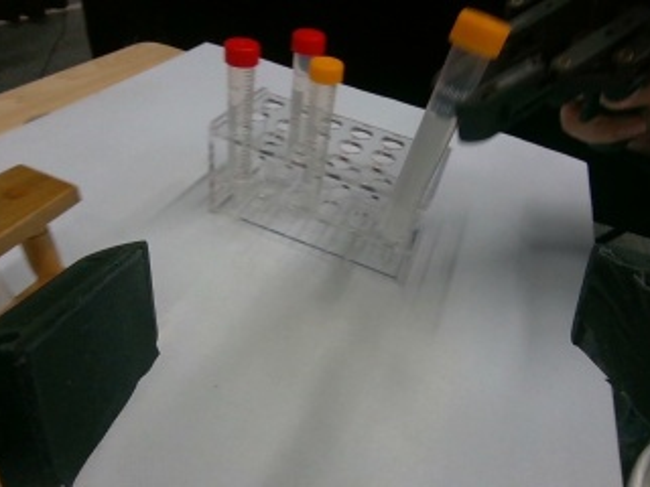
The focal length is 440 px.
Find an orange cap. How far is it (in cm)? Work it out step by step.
Location: (480, 31)
Opposite edges: (456, 24), (503, 42)
Size in the image = √((503 - 456)² + (42 - 24)²) = 50 px
True size ≈ 2.0 cm
Depth = focal length · true size / size in the image = 440 · 2.0 / 50 = 17.6 cm
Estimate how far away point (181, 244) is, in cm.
30.8
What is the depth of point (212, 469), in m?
0.203
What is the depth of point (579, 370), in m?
0.277
